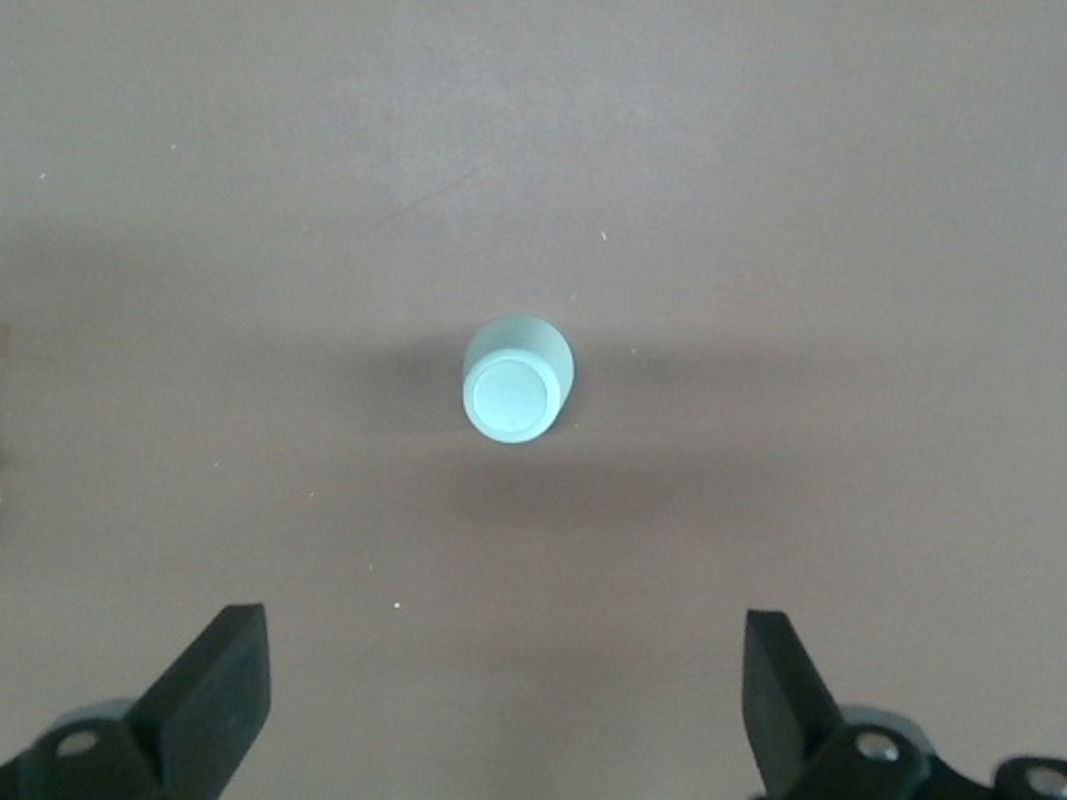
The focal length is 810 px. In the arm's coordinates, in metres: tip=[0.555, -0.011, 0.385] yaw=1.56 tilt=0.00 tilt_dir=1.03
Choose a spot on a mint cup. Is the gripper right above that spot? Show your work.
Mint cup: at (518, 379)
Going straight down, the gripper lands at: (543, 377)
Error right in the picture ≈ -0.014 m
Error up in the picture ≈ -0.001 m
Picture right, in the arm's axes = (cos(yaw), sin(yaw)) = (cos(1.56), sin(1.56)) = (0.011, 1.000)
Picture up, in the arm's axes = (-sin(yaw), cos(yaw)) = (-1.000, 0.011)
Move = error right × picture right + error up × picture up = -0.014 × (0.011, 1.000) + (-0.001) × (-1.000, 0.011) = (0.001, -0.014) m
Target = tip + move = (0.555, -0.011) + (0.001, -0.014) = (0.556, -0.025) m
Length of the move = √(0.001² + (-0.014)²) = 0.014 m
Lined up (within 0.02 m)? 0.014 < 0.02, so yes
